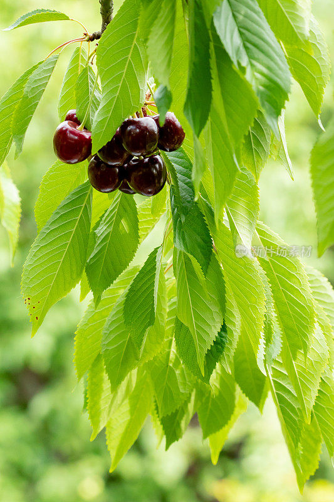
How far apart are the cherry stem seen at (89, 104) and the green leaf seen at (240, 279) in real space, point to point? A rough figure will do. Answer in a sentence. The Euclidean distance from the cherry stem seen at (89, 104) to the green leaf seen at (240, 279) measures 14 centimetres.
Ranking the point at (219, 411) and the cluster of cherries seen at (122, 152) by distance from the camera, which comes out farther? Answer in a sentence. Comparing the point at (219, 411) with the cluster of cherries seen at (122, 152), the object at greater depth is the point at (219, 411).
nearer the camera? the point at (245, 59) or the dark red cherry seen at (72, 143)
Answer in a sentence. Depth-wise, of the point at (245, 59) and the dark red cherry seen at (72, 143), the nearer is the point at (245, 59).
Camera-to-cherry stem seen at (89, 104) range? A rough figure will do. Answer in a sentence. Measured from the camera, the cherry stem seen at (89, 104) is 48 centimetres away.
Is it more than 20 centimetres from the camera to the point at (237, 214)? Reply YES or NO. YES
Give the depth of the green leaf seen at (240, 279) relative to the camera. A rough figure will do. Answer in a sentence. The range from the camera to the green leaf seen at (240, 279) is 44 centimetres.
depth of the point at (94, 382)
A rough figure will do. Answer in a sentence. Looking through the camera, the point at (94, 382) is about 53 centimetres away.
